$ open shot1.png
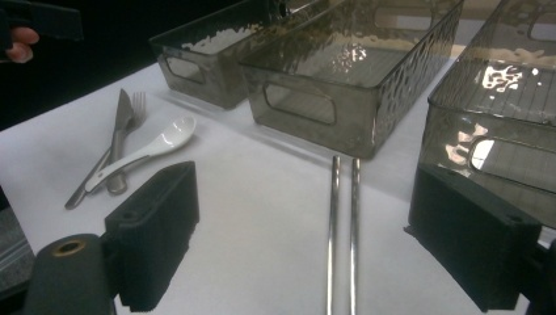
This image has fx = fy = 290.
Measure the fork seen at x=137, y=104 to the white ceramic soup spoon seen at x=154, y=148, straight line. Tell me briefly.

149mm or so.

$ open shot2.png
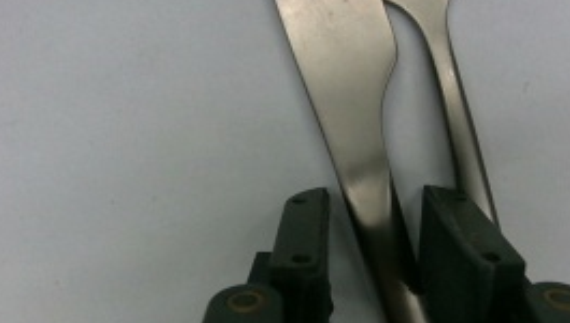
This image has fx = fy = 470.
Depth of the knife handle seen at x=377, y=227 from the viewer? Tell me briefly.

Depth: 103mm.

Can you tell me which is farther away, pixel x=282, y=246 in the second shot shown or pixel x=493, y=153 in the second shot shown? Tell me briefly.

Pixel x=493, y=153 in the second shot shown, I'd say.

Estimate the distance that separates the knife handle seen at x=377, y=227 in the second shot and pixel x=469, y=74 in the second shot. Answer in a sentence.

The distance is about 39mm.

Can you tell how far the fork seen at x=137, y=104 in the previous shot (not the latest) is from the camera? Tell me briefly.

Approximately 430mm.

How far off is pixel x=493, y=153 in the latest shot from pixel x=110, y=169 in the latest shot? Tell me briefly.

Somewhere around 86mm.

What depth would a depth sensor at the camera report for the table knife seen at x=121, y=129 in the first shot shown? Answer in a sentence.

The camera is 364mm from the table knife seen at x=121, y=129 in the first shot shown.

